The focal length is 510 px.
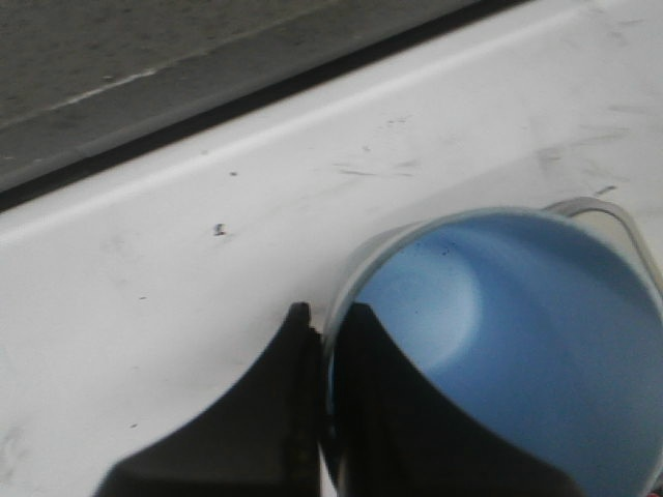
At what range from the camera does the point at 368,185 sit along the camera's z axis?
1.024 feet

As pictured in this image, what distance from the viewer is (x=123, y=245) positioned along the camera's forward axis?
0.988ft

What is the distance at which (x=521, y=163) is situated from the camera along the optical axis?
1.037ft

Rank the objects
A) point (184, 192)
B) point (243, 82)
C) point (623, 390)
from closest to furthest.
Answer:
point (623, 390) → point (243, 82) → point (184, 192)

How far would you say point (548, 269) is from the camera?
15.7 cm

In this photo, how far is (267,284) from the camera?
11.81 inches

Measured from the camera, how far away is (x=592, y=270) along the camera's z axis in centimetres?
15.0

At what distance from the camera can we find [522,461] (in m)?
0.061

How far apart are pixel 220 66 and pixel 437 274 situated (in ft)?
0.464

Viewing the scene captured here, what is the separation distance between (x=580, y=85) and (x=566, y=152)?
47mm

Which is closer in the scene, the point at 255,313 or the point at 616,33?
the point at 255,313

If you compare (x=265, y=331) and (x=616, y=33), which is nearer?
(x=265, y=331)

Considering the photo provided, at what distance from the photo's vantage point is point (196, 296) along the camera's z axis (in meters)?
0.297

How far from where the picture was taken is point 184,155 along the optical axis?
0.312 m

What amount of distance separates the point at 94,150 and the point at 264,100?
103 millimetres

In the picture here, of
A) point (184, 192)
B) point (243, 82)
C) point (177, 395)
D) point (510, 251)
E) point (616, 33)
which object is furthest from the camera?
point (616, 33)

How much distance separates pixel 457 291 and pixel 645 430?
6.8cm

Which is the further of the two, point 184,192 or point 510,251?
point 184,192

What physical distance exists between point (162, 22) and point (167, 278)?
0.469 feet

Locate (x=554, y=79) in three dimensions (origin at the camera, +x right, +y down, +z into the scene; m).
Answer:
(0.142, -0.093, 0.327)

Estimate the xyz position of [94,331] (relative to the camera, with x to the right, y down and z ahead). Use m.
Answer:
(-0.136, 0.061, 0.292)

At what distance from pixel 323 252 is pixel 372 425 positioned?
22.8 centimetres

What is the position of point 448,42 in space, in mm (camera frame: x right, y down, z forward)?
(75, -118, 330)
